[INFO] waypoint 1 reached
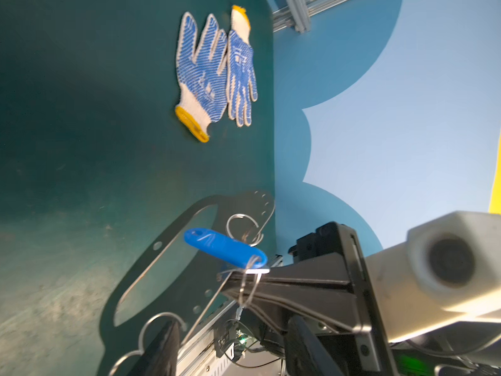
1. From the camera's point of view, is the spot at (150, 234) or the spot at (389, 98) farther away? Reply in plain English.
The farther one is the spot at (389, 98).
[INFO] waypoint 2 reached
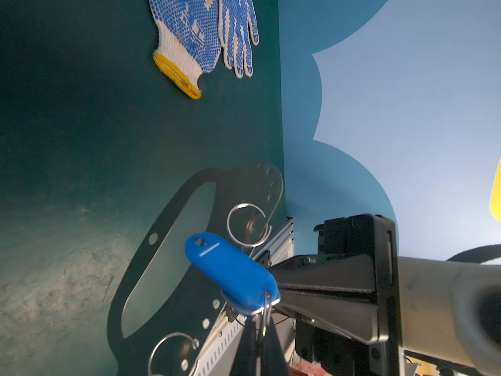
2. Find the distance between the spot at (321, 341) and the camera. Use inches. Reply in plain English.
5.6 in from the camera.
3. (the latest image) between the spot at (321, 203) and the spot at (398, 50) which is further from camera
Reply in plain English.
Looks like the spot at (321, 203).
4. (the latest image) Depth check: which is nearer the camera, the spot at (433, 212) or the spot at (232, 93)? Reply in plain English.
I'd say the spot at (232, 93).
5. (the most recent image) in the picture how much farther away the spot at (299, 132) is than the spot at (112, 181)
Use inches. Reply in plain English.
17.2 in, approximately.
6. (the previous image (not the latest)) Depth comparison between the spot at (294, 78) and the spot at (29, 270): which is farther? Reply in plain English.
The spot at (294, 78) is more distant.
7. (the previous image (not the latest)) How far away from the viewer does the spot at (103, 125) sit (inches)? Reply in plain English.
It's 8.9 in away.
